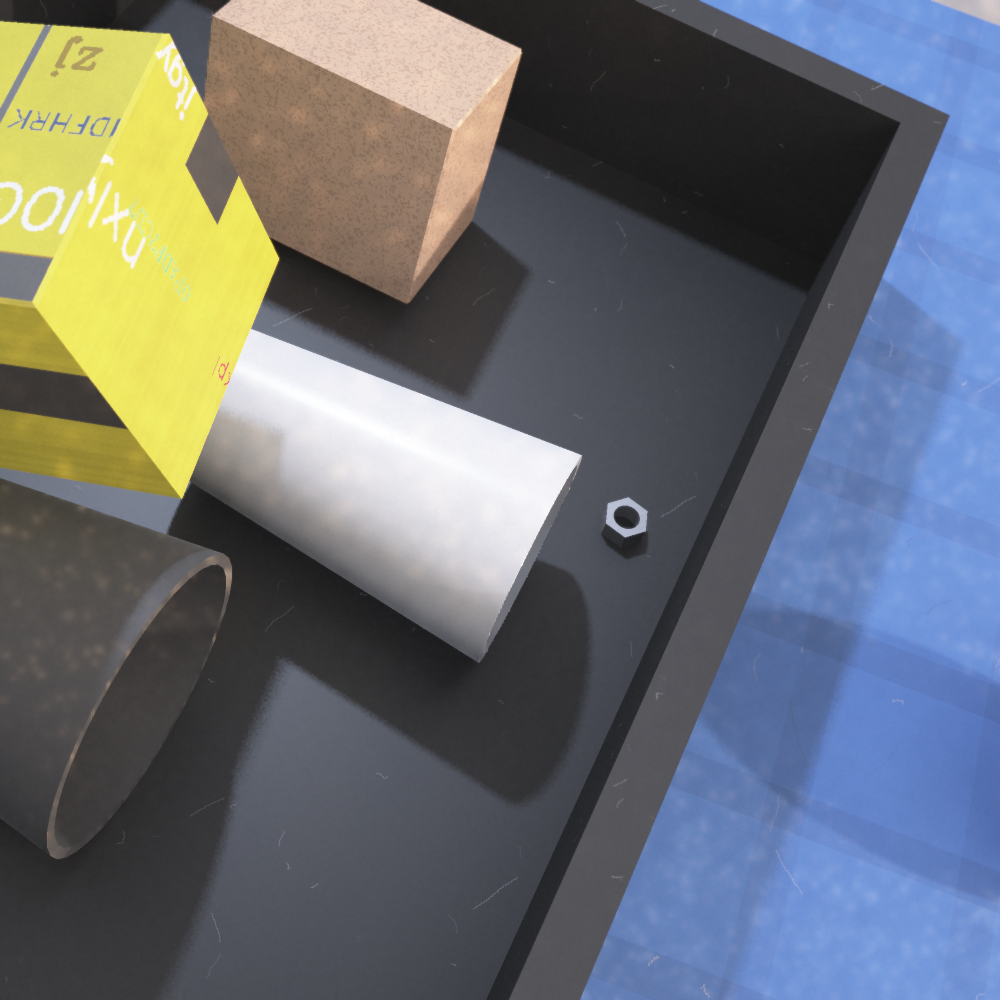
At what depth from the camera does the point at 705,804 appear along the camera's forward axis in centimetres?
41.9

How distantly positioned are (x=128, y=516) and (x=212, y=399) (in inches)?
3.91

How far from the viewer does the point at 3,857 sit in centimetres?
37.4

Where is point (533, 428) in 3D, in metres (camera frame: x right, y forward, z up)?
(0.011, 0.472, 0.023)

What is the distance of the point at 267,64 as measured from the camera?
0.436 m

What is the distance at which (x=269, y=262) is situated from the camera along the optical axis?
363mm

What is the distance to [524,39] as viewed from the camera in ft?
1.679

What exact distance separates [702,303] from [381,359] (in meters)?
0.119

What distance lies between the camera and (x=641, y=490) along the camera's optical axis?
0.467 meters

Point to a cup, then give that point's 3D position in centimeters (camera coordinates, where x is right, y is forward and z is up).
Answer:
(386, 486), at (-3.0, 38.4, 0.4)

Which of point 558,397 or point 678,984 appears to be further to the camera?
point 558,397

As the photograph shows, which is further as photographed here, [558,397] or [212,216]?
[558,397]

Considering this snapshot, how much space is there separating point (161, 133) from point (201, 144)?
0.057 ft

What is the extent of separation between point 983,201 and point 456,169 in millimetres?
236

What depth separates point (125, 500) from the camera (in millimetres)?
433

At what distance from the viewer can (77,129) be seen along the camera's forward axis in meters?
0.292

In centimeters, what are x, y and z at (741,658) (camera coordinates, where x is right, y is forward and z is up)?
(7.4, 44.6, -4.9)

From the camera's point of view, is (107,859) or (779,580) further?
(779,580)

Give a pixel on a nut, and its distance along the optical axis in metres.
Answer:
(628, 512), 0.458 metres
